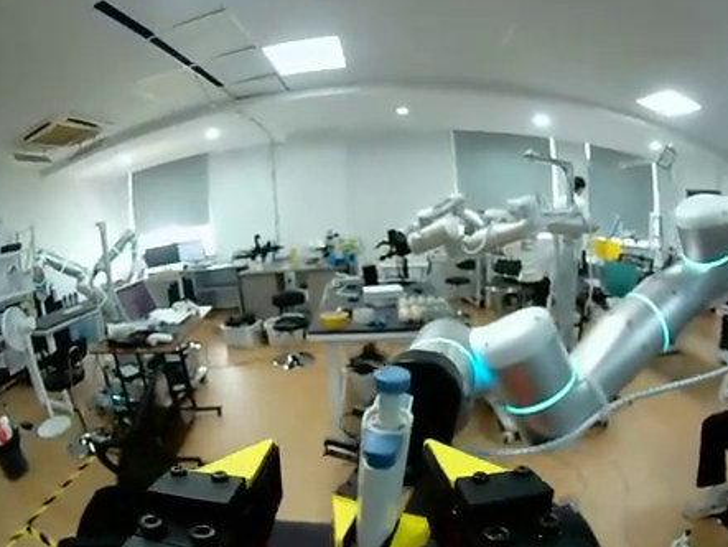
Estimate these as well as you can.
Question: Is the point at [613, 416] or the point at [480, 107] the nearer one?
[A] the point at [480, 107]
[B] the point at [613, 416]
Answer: [B] the point at [613, 416]

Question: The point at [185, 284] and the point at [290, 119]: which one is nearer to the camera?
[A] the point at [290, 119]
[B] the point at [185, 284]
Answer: [A] the point at [290, 119]

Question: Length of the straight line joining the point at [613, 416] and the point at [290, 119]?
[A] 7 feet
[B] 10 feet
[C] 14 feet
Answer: [C] 14 feet

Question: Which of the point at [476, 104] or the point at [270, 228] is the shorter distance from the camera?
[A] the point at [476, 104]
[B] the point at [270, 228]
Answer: [A] the point at [476, 104]

